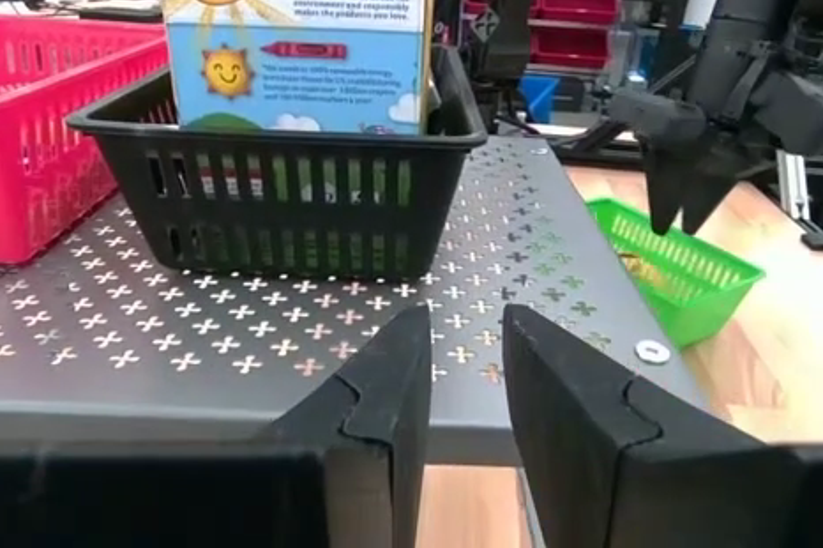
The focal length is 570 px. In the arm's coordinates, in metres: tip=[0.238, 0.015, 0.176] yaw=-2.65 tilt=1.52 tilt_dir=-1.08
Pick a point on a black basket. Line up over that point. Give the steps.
Black basket: at (281, 151)
Going straight down, the gripper lands: below the image
Offset right in the image ≈ -0.048 m
Offset up in the image ≈ 0.058 m
Image right, in the arm's axes = (cos(yaw), sin(yaw)) = (cos(-2.65), sin(-2.65)) = (-0.882, -0.472)
Image up, in the arm's axes = (-sin(yaw), cos(yaw)) = (0.472, -0.882)
Move = offset right · image right + offset up · image up = -0.048 · (-0.882, -0.472) + 0.058 · (0.472, -0.882) = (0.070, -0.029) m
Target = tip + move = (0.238, 0.015) + (0.070, -0.029) = (0.308, -0.014) m
Length of the move = √(0.070² + (-0.029)²) = 0.076 m
Lined up before the move (within 0.02 m)? 0.076 ≥ 0.02, so no
